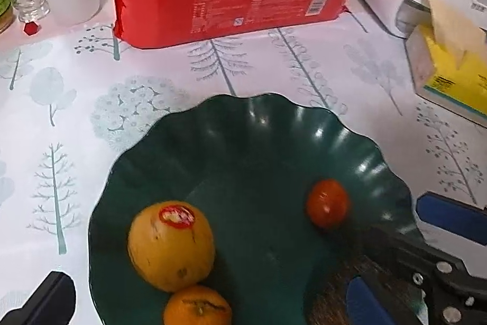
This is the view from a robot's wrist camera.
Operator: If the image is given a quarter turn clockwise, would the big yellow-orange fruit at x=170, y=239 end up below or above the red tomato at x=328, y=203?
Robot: above
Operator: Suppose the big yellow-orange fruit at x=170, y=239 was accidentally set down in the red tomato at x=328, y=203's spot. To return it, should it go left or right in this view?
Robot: left
